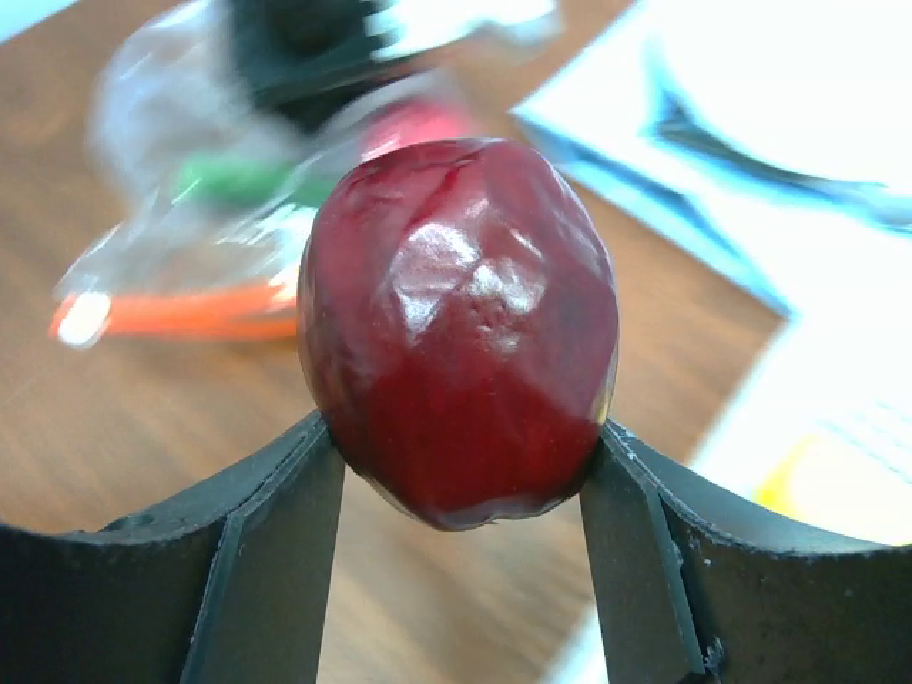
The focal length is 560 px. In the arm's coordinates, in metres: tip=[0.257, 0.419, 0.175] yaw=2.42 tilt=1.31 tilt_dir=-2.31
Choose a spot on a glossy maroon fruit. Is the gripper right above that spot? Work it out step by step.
Glossy maroon fruit: pixel (459, 328)
Going straight down, the gripper lands at: (462, 418)
Error right in the image ≈ -0.002 m
Error up in the image ≈ 0.001 m
Image right, in the arm's axes = (cos(yaw), sin(yaw)) = (cos(2.42), sin(2.42)) = (-0.751, 0.661)
Image up, in the arm's axes = (-sin(yaw), cos(yaw)) = (-0.661, -0.751)
Move = error right * image right + error up * image up = -0.002 * (-0.751, 0.661) + 0.001 * (-0.661, -0.751) = (0.001, -0.002) m
Target = tip + move = (0.257, 0.419) + (0.001, -0.002) = (0.258, 0.417) m
Distance to move = sqrt(0.001^2 + (-0.002)^2) = 0.002 m
Lined up (within 0.02 m)? 0.002 < 0.02, so yes
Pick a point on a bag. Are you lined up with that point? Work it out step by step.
Bag: pixel (214, 214)
Going straight down, the gripper lands at: (462, 418)
Error right in the image ≈ -0.152 m
Error up in the image ≈ 0.179 m
Image right, in the arm's axes = (cos(yaw), sin(yaw)) = (cos(2.42), sin(2.42)) = (-0.751, 0.661)
Image up, in the arm's axes = (-sin(yaw), cos(yaw)) = (-0.661, -0.751)
Move = error right * image right + error up * image up = -0.152 * (-0.751, 0.661) + 0.179 * (-0.661, -0.751) = (-0.004, -0.235) m
Target = tip + move = (0.257, 0.419) + (-0.004, -0.235) = (0.253, 0.184) m
Distance to move = sqrt((-0.004)^2 + (-0.235)^2) = 0.235 m
Lined up (within 0.02 m)? 0.235 >= 0.02, so no
